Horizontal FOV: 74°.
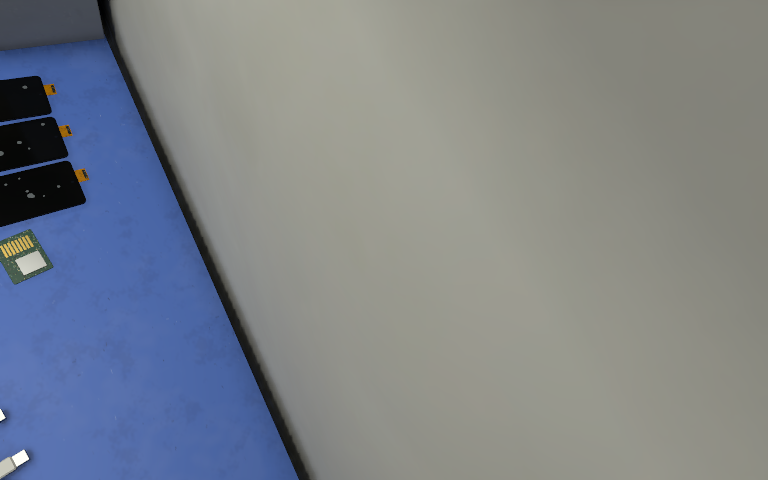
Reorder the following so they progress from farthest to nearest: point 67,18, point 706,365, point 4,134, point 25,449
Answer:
1. point 67,18
2. point 4,134
3. point 25,449
4. point 706,365

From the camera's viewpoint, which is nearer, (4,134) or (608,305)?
(608,305)

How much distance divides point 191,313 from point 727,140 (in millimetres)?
632

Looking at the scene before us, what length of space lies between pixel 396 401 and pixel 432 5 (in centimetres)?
22.6

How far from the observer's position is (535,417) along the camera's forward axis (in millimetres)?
200

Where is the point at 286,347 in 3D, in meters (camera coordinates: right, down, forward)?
(-0.097, 0.106, 0.508)

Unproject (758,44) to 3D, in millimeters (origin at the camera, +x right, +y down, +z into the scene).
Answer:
(74, -39, 101)

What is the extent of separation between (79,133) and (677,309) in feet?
2.588

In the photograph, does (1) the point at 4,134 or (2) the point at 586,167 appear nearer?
(2) the point at 586,167

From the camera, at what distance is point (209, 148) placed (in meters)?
0.520

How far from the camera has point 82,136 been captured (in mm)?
718

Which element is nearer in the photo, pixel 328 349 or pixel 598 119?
pixel 598 119

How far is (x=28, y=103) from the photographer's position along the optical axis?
715 millimetres

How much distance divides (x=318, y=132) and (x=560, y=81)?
169 millimetres

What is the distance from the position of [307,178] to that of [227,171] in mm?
195

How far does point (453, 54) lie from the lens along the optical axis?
0.575 feet

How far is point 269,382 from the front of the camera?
641mm

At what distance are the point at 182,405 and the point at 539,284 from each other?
1.760 ft

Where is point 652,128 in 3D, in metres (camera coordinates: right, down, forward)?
(0.065, -0.027, 0.125)

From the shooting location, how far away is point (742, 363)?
124 millimetres

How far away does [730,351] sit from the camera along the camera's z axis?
126 mm

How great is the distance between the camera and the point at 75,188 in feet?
2.220

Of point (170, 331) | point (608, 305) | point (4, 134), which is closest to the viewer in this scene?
point (608, 305)
